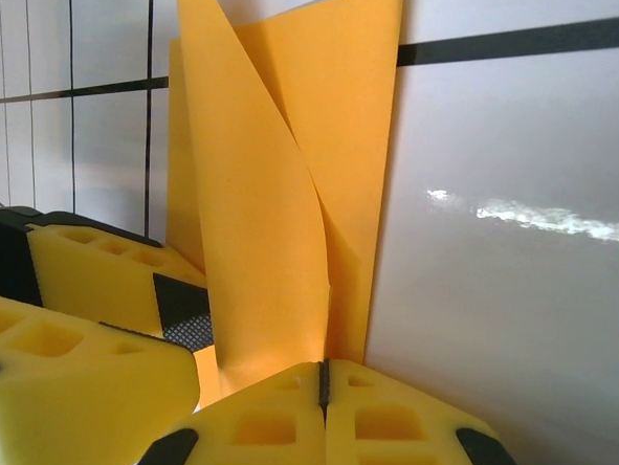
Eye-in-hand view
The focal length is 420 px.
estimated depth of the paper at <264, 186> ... 4 inches
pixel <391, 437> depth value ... 3 inches
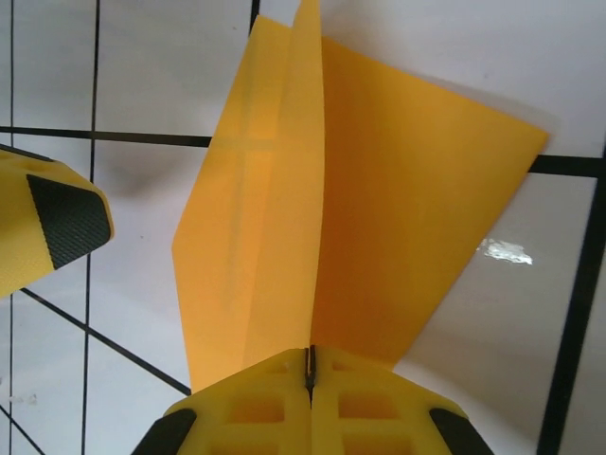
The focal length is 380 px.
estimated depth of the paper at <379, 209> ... 4 inches
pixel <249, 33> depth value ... 5 inches
